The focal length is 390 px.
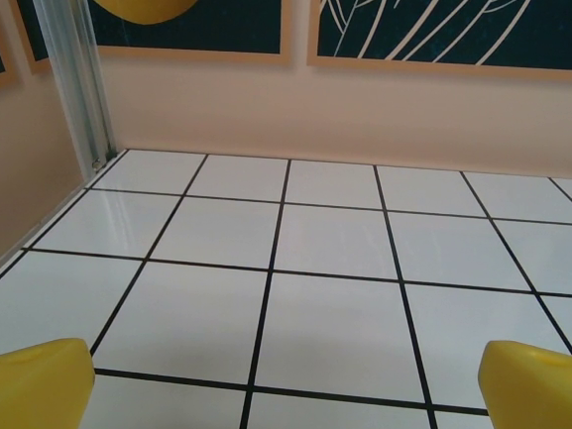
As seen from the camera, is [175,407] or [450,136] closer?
[175,407]

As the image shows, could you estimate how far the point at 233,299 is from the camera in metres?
0.277

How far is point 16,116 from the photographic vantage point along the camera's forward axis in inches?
15.08

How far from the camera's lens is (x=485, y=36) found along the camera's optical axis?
16.27 inches

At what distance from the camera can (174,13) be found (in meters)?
0.430

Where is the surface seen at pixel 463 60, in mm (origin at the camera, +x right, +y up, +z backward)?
(193, 168, -428)

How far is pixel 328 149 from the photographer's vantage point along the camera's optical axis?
19.55 inches

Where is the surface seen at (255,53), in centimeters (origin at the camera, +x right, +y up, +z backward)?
(-3.5, 18.3, -44.5)

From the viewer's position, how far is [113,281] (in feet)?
0.942

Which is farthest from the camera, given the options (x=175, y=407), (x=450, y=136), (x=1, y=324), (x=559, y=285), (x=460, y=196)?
(x=450, y=136)

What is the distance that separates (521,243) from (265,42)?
331 mm

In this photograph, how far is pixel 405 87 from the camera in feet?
1.473

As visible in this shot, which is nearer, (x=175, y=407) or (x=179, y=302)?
(x=175, y=407)

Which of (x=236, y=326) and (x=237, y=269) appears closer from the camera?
(x=236, y=326)

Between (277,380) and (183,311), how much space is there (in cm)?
8.2

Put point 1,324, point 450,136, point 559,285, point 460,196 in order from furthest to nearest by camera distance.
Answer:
point 450,136, point 460,196, point 559,285, point 1,324

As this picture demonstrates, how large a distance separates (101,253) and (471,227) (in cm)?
32.5

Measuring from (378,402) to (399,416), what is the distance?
0.041 ft

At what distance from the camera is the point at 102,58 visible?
18.28 inches

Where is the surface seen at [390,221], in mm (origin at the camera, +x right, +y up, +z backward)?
(97, -7, -367)

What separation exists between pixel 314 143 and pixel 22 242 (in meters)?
0.338

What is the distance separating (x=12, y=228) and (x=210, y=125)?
24.5 centimetres

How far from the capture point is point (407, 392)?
0.221 m
